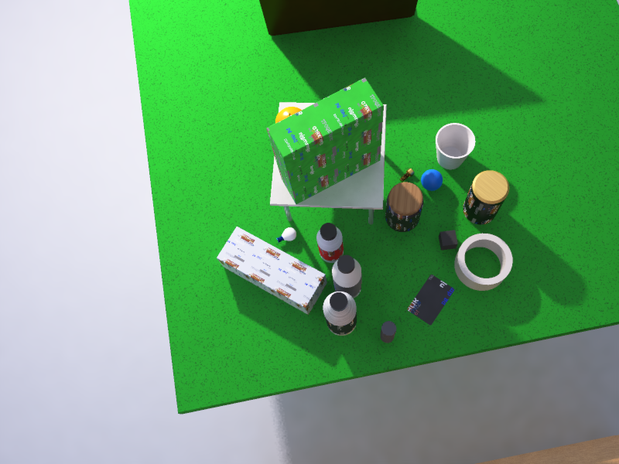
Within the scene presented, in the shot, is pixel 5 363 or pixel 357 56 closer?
pixel 357 56

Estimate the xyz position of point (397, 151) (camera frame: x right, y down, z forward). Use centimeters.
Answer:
(18.3, -16.7, 131.7)

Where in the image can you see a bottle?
(347, 275)

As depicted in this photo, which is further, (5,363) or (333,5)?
(5,363)

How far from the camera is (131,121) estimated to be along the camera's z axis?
2407mm

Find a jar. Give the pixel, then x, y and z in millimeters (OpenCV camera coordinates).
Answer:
[404,206], at (174, -46, 1166)

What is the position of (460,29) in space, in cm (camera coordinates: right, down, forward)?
(33.4, -44.7, 139.9)

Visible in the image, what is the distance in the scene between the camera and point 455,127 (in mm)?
1249

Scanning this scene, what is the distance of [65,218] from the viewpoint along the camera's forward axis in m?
2.299

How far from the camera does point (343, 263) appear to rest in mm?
1079

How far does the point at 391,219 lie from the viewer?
121.3 cm

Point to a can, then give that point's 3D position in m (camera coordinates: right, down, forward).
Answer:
[485, 197], at (0.317, -0.062, 1.142)

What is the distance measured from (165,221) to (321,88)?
441 millimetres

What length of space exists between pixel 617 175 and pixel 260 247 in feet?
2.372

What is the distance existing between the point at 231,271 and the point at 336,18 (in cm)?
59.8

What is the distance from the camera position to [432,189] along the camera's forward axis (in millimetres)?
1261

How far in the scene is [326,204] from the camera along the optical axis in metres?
1.145

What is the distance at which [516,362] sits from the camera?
201.6 centimetres

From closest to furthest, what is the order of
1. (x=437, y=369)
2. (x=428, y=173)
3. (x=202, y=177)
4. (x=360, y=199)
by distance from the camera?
(x=360, y=199)
(x=428, y=173)
(x=202, y=177)
(x=437, y=369)

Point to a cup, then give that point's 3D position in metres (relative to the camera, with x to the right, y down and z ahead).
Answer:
(453, 145), at (0.296, -0.179, 1.300)

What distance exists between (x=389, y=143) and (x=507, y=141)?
0.790 feet
